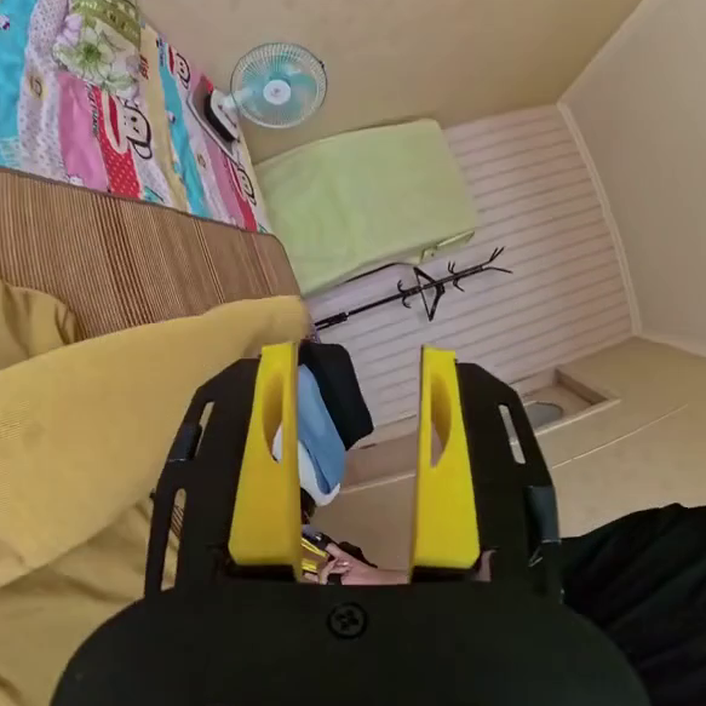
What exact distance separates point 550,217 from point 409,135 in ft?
4.25

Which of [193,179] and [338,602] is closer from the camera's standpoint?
[338,602]

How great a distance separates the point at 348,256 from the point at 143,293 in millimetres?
1655

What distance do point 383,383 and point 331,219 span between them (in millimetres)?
1382

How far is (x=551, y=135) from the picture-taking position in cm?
211.8

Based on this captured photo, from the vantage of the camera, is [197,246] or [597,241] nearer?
[197,246]

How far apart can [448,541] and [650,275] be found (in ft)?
9.99

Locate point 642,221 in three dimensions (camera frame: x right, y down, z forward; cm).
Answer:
(212.5, -98.5, 183.7)

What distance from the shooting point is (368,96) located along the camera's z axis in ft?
5.09

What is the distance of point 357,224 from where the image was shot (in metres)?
2.06

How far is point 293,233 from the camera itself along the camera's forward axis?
208.3 cm

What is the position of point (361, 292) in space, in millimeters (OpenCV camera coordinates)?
(63, -455, 2529)

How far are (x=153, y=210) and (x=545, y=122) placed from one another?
2.89m

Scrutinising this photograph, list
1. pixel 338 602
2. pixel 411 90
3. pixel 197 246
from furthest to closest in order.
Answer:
pixel 411 90, pixel 197 246, pixel 338 602

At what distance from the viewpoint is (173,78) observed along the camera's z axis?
821 mm

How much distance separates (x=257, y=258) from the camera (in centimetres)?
114.2

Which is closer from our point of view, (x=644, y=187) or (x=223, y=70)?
(x=223, y=70)

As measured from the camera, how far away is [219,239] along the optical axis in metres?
0.92

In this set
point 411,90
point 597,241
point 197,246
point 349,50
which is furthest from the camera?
point 597,241

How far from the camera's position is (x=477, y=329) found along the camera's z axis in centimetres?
260.6

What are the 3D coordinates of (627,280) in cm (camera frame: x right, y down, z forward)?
(233.3, -62.7, 228.1)

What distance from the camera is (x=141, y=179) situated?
2.084 ft

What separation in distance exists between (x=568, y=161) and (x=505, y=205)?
2.356 feet
